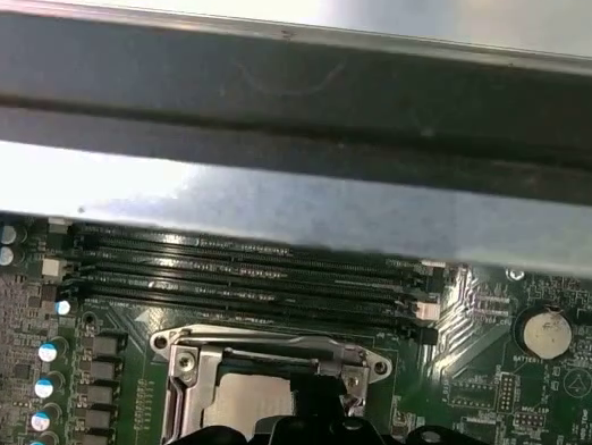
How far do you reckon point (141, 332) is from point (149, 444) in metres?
0.049 metres.
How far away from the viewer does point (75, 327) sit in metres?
0.194 metres.
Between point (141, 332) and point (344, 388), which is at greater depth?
Point (141, 332).
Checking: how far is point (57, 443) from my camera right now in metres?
0.194 metres.
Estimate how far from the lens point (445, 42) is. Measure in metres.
0.221 metres.
